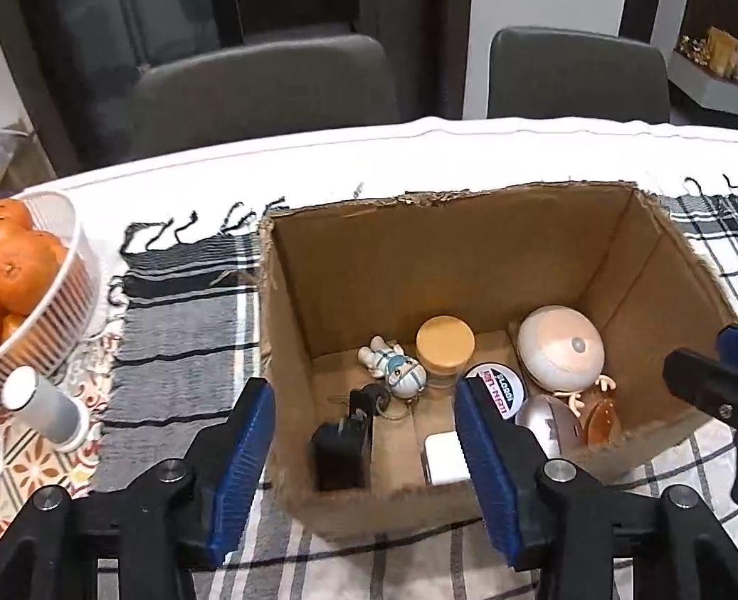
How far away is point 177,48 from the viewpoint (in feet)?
3.895

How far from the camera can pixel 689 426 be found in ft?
0.563

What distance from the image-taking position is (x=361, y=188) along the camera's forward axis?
467 mm

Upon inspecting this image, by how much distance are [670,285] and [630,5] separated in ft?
10.656

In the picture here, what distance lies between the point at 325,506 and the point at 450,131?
50.7cm

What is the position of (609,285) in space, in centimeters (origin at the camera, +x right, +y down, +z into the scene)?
(17.5, -0.9, 28.4)

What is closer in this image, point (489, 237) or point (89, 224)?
point (489, 237)

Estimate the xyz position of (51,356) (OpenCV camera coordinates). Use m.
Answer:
(-0.286, 0.055, 0.318)

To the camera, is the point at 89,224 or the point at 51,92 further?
the point at 51,92

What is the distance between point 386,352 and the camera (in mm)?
304

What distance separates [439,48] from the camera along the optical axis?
1.310 m

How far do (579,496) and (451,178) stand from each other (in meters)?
0.443

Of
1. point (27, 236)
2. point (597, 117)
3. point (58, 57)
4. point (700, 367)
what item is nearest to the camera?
point (700, 367)

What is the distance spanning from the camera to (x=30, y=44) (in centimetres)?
97.0

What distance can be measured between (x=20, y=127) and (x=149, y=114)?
1198 mm

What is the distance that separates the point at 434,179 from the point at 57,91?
1.549 meters

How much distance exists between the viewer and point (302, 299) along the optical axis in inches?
10.78

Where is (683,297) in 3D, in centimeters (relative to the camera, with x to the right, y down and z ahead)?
(18.4, 0.1, 20.8)

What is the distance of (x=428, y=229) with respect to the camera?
0.242 m

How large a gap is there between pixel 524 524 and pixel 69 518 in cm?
8.8

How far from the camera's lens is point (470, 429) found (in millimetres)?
107

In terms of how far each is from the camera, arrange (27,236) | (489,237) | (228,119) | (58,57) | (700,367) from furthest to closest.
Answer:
(58,57)
(228,119)
(27,236)
(489,237)
(700,367)
